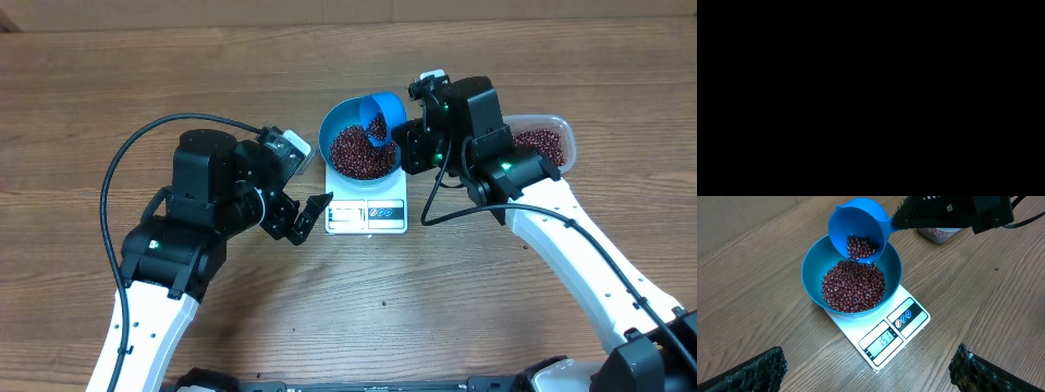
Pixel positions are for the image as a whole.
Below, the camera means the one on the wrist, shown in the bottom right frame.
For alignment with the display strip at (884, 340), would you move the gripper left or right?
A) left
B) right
B) right
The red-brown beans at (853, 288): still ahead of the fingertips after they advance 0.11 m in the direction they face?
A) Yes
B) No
A) Yes
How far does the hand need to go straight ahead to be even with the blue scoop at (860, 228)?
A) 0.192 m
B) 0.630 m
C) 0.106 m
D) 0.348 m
A) 0.192 m
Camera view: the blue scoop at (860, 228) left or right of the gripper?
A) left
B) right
A) left
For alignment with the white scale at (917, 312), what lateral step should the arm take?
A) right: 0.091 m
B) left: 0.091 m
A) right: 0.091 m
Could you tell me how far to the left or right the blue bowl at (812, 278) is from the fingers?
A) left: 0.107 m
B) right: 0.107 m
A) left: 0.107 m
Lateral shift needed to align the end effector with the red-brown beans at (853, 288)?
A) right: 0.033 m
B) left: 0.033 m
B) left: 0.033 m
